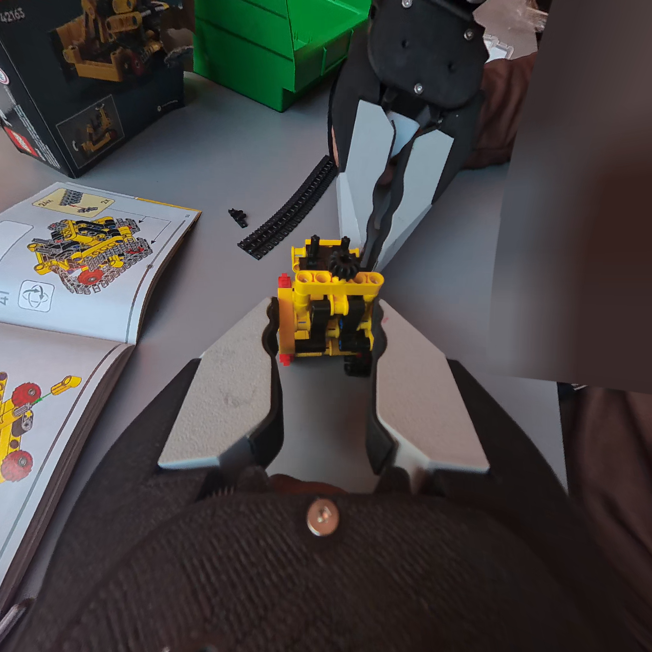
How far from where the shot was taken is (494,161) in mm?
315

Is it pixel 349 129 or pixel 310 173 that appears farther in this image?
pixel 310 173

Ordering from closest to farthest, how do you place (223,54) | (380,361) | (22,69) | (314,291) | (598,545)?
(380,361), (314,291), (22,69), (598,545), (223,54)

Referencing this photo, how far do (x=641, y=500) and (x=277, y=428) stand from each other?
322 millimetres

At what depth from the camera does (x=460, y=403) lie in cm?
7.6

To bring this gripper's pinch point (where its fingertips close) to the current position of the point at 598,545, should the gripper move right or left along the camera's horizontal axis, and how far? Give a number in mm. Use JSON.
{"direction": "right", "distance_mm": 239}

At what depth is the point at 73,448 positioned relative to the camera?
0.13 metres

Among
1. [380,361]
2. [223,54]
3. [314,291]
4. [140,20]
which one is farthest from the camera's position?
[223,54]

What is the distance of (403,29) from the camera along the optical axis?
15.3 cm

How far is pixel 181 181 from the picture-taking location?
0.755ft

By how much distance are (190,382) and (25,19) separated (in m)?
0.23

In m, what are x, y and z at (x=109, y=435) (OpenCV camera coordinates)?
(-0.110, 0.056, 0.139)

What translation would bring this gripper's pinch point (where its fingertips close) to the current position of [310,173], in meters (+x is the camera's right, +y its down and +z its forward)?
(-0.014, -0.130, 0.109)

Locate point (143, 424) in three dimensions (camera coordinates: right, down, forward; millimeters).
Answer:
(-47, 25, 70)

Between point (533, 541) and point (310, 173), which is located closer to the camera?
point (533, 541)

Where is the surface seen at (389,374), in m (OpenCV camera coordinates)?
(0.020, 0.015, 0.086)

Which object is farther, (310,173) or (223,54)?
(223,54)

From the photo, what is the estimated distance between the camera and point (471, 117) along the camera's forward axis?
0.17 metres

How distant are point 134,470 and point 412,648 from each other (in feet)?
0.20

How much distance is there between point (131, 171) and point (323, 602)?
0.975ft

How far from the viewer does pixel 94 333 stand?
0.16m

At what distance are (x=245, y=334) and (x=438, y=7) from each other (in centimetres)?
21.1

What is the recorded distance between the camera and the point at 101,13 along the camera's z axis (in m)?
0.18

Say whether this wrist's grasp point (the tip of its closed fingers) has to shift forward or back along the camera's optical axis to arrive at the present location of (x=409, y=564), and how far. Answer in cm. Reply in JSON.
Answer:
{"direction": "back", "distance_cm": 10.8}

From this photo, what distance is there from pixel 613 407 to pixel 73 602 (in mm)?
362

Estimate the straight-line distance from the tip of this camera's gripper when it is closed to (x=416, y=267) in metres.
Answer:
0.12

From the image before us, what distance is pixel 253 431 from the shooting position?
69 mm
